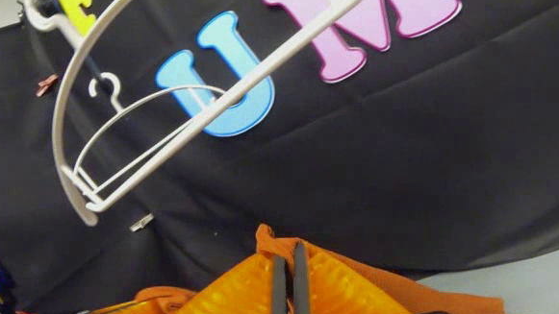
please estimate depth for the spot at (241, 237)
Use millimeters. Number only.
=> 1064
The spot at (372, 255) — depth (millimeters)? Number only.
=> 936
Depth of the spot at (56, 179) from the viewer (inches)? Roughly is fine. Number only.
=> 40
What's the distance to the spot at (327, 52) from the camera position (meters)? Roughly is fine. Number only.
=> 0.61
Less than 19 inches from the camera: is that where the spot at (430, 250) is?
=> no
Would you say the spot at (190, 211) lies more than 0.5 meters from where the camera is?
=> yes
